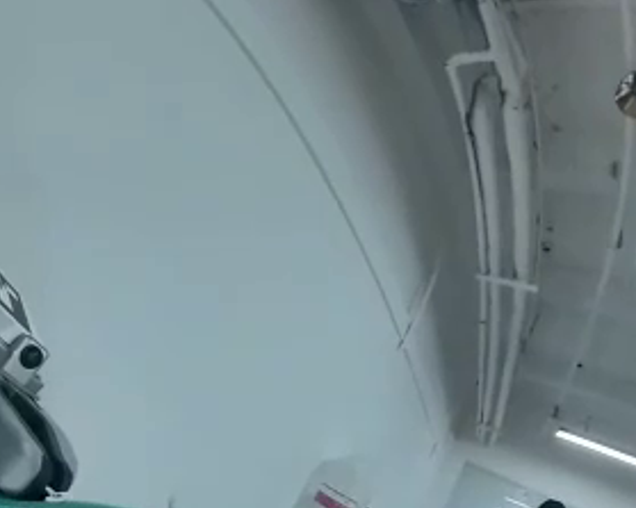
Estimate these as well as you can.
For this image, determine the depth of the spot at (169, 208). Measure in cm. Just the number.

84.8

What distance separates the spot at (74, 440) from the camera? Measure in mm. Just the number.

597

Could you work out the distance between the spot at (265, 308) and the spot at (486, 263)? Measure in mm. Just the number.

1688

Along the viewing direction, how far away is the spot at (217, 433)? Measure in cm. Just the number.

101.4

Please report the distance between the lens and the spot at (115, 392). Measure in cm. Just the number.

70.5

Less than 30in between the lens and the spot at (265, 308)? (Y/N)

N

